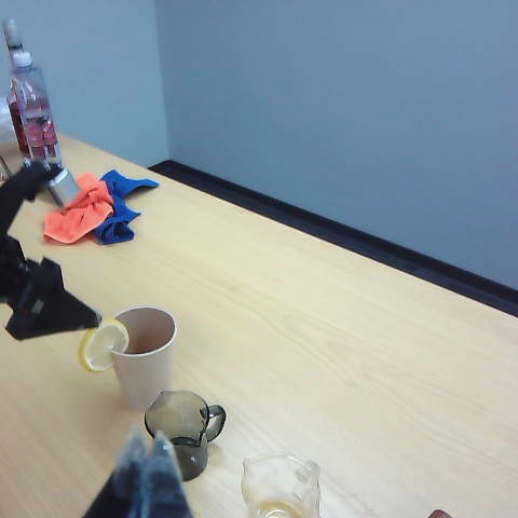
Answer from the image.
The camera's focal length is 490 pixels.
my fingertips and the cup at column 191, row 423: how far apart in metres?
0.405 metres
fingertips to the lemon slice under 0.59 metres?
yes
